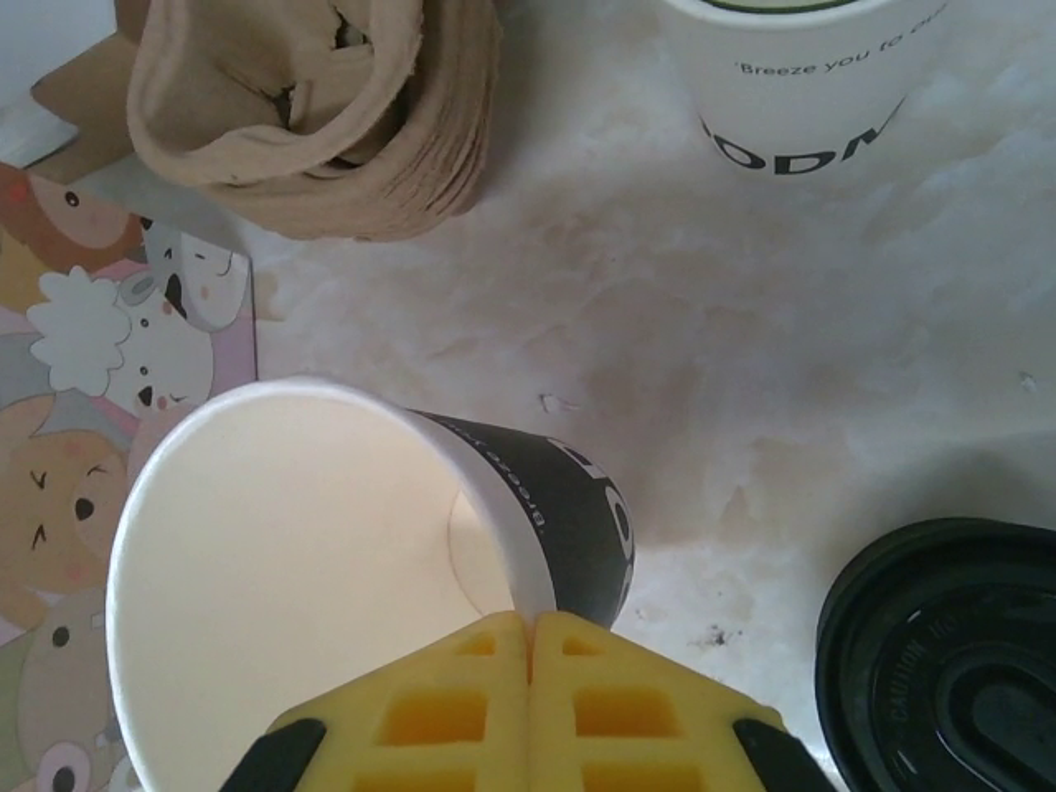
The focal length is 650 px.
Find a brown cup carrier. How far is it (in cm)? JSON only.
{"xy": [284, 139], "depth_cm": 18.2}
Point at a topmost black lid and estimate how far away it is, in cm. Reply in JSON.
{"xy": [936, 631], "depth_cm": 15.3}
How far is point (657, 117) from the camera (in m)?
0.24
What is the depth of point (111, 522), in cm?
22.1
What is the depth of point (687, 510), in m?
0.23
